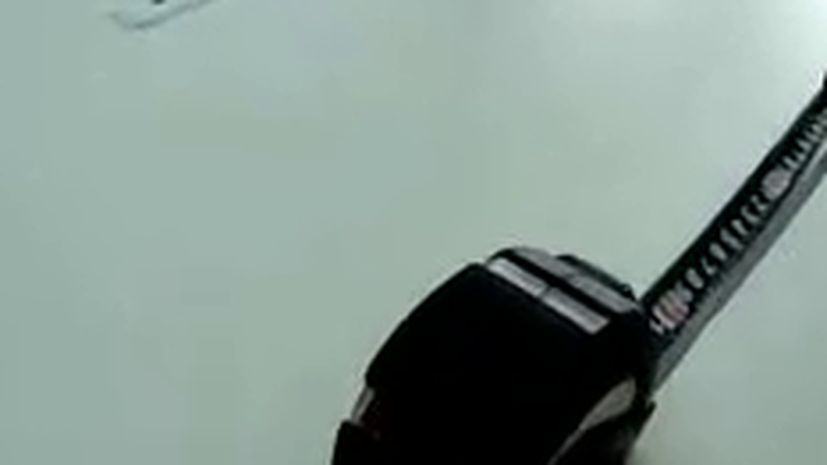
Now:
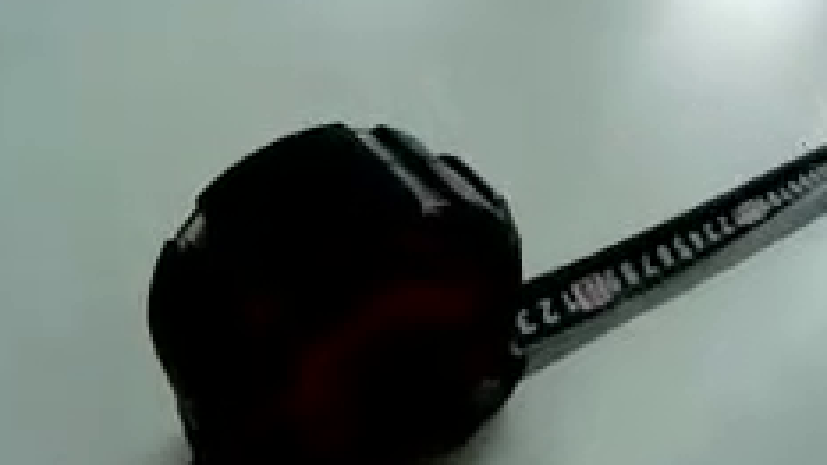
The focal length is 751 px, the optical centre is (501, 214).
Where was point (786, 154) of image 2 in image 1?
[789, 116]
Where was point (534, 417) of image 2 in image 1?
[659, 442]
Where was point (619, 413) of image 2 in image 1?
[728, 415]
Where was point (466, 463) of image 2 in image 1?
out of view
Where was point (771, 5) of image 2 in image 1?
out of view
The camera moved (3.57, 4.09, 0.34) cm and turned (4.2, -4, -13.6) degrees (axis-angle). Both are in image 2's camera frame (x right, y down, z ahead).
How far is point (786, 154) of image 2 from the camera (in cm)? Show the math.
Match in image 1: (789, 116)
Lens distortion: too large to triangulate
Depth by eye ~ 38.5 cm
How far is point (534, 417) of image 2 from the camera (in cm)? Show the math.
Match in image 1: (659, 442)
Lens distortion: too large to triangulate
Depth by eye ~ 21.4 cm
